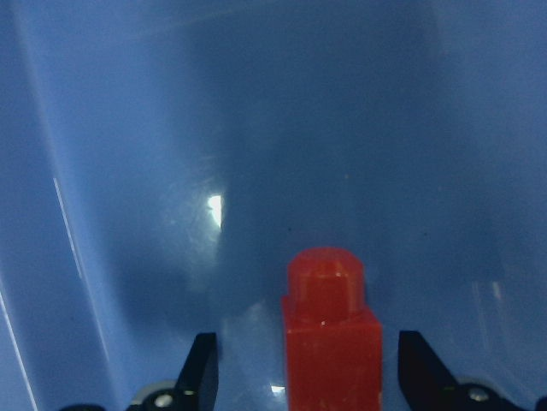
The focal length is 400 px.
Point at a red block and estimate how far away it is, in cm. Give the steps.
Location: (333, 333)
Endpoints: (285, 333), (380, 327)
Size in pixels = √((380 - 285)² + (333 - 327)²) = 95 px
Physical size ≈ 3.1 cm
Depth = focal length · physical size / size in pixels = 400 · 3.1 / 95 = 13.1 cm
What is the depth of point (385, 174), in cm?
15.1
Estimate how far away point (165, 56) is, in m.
0.14
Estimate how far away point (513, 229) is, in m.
0.16
